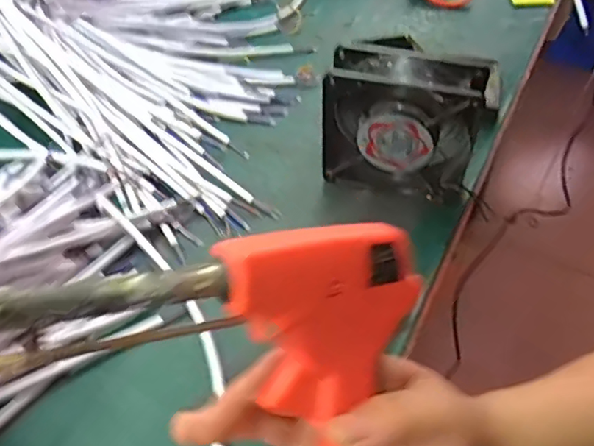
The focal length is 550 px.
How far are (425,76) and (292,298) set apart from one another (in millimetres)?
261

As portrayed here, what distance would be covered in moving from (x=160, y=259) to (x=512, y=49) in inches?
17.74

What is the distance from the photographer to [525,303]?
1.371 meters

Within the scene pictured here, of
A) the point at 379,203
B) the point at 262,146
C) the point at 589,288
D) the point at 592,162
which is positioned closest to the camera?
the point at 379,203

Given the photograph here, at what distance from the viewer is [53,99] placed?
1.680 feet

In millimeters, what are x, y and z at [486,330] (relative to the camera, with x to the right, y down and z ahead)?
(485, 276, 1417)

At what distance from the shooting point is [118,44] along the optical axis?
58.2cm

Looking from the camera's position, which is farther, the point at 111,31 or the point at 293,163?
the point at 111,31

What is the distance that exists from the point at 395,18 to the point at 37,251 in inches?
18.79

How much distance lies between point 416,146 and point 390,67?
0.215 feet

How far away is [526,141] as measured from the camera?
151.3 centimetres

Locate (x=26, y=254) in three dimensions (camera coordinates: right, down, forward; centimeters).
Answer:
(-19.6, 2.3, 40.2)

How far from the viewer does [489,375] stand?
4.664 feet

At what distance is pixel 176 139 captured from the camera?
0.516 m

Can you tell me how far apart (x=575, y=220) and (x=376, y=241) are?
1422 mm

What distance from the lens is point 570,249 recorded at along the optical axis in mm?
1486

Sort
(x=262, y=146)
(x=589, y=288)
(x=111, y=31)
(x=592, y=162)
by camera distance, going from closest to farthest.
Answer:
(x=262, y=146), (x=111, y=31), (x=589, y=288), (x=592, y=162)

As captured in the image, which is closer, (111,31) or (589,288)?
(111,31)

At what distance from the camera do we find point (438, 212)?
489 millimetres

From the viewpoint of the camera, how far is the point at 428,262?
1.631 feet

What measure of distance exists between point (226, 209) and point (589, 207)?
1293mm

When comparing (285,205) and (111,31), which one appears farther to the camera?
(111,31)

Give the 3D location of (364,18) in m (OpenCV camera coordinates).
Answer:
(0.080, -0.245, 0.661)
